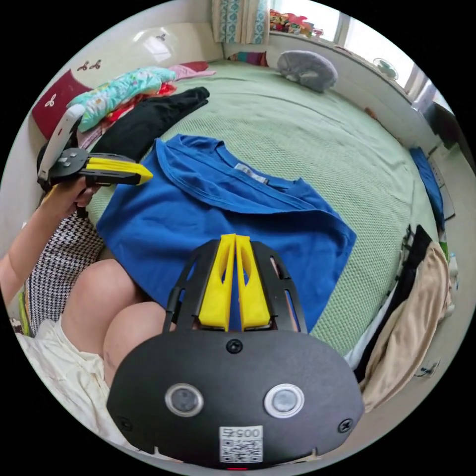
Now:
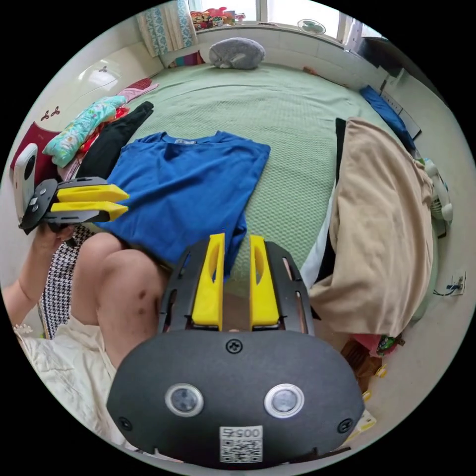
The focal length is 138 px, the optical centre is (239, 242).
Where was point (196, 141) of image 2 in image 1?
[268, 180]
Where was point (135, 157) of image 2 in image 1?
[172, 162]
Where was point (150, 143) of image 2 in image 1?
[199, 149]
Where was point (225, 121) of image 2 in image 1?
[304, 161]
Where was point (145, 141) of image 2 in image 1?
[190, 142]
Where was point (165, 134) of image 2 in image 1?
[222, 144]
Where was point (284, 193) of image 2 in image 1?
[348, 300]
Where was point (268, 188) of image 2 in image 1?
[338, 290]
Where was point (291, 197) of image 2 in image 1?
[352, 305]
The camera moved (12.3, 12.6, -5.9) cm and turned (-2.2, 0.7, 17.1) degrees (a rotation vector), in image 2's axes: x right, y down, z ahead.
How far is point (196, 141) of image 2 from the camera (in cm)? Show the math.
Same point in image 1: (268, 180)
Lens distortion: too large to triangulate
Estimated depth ≈ 29.7 cm
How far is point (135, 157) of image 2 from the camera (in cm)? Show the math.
Same point in image 1: (172, 162)
Lens distortion: too large to triangulate
Estimated depth ≈ 30.8 cm
